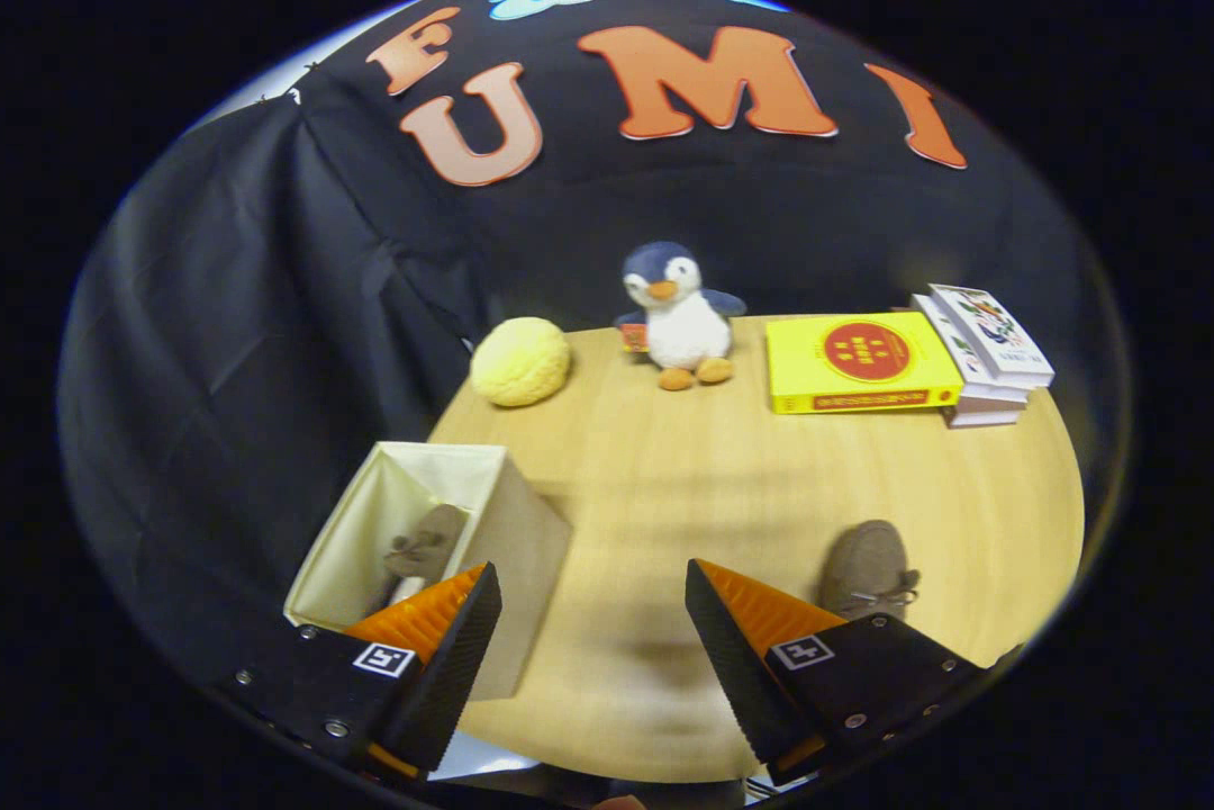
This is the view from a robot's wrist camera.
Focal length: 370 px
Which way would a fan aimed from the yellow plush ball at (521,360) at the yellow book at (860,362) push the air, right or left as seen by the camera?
right
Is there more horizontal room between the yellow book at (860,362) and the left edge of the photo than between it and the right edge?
yes
